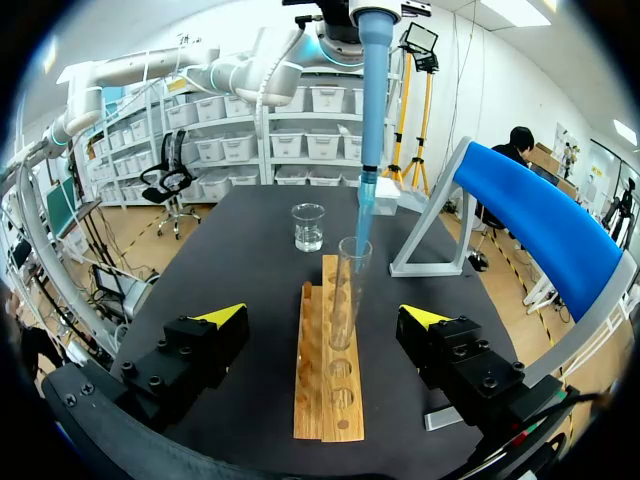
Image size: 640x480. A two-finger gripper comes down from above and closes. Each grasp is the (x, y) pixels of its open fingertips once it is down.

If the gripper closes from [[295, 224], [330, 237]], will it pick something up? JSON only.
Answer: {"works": false, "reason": "finger_hits_object"}

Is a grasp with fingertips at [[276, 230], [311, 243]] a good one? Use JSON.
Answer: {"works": false, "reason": "misses"}

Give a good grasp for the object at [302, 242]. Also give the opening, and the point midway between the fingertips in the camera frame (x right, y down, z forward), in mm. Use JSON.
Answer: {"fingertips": [[287, 224], [329, 223]], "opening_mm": 86, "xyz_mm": [-32, -18, 428]}

